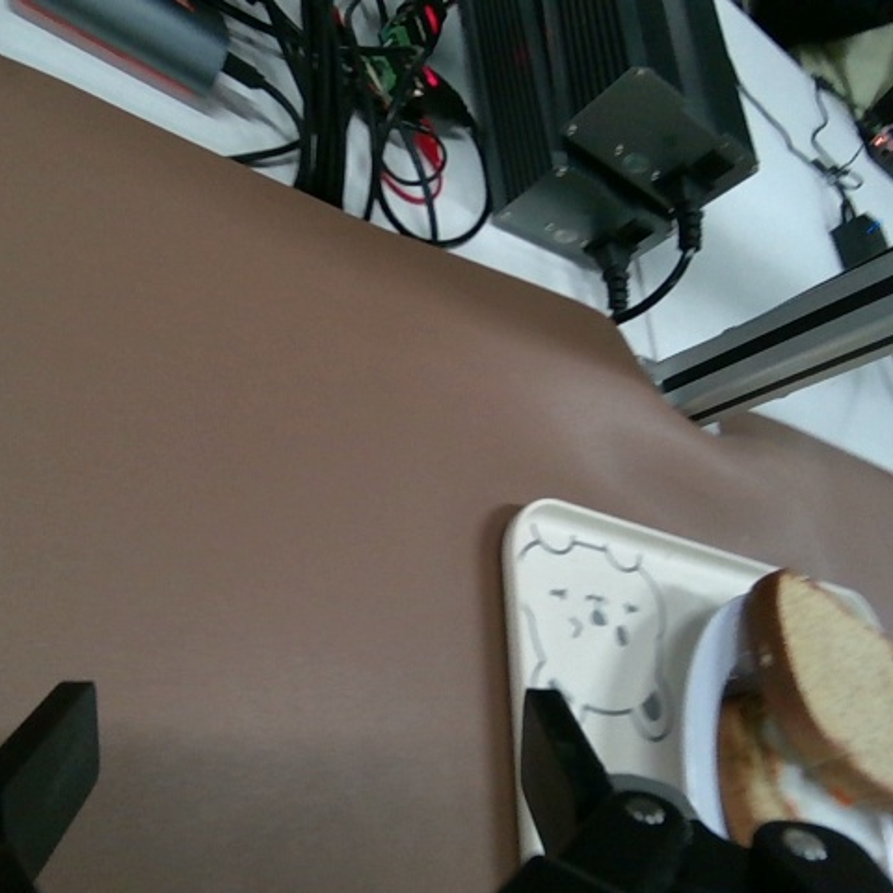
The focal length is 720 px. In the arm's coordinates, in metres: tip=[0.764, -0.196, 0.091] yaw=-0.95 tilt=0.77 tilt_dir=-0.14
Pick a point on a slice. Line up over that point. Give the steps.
Slice: pixel (832, 683)
Going straight down, the gripper lands at: (169, 750)
Gap right in the image ≈ 0.316 m
Gap up in the image ≈ 0.032 m
Image right, in the arm's axes = (cos(yaw), sin(yaw)) = (cos(-0.95), sin(-0.95)) = (0.582, -0.813)
Image up, in the arm's axes = (-sin(yaw), cos(yaw)) = (0.813, 0.582)
Move = gap right × image right + gap up × image up = 0.316 × (0.582, -0.813) + 0.032 × (0.813, 0.582) = (0.210, -0.238) m
New position = tip + move = (0.764, -0.196) + (0.210, -0.238) = (0.974, -0.434) m
Distance to move = √(0.210² + (-0.238)²) = 0.317 m
Already lined up (within 0.02 m)? 0.317 ≥ 0.02, so no
